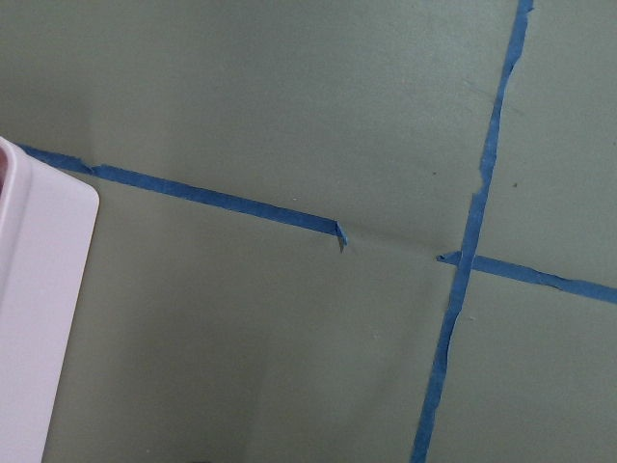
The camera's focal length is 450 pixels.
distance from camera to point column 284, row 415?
approximately 29.9 cm
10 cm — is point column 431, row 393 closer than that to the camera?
nope
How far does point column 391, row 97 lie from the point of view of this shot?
approximately 31.0 cm
